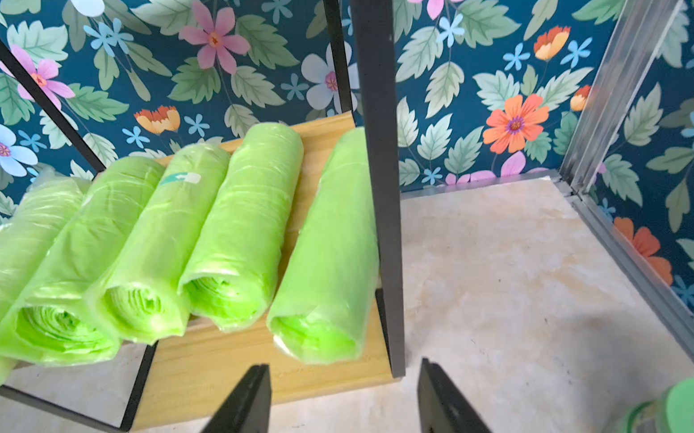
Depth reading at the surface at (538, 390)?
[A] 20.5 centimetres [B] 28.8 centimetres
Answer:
B
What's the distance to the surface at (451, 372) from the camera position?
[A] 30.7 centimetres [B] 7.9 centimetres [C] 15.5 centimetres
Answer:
A
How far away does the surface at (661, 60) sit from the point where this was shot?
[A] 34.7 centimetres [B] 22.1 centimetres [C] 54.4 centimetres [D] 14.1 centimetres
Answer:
A
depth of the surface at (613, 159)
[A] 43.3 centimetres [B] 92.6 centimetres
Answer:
A
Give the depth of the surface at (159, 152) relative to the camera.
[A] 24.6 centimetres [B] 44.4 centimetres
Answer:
B
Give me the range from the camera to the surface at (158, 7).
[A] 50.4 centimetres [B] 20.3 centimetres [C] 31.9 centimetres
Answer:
C
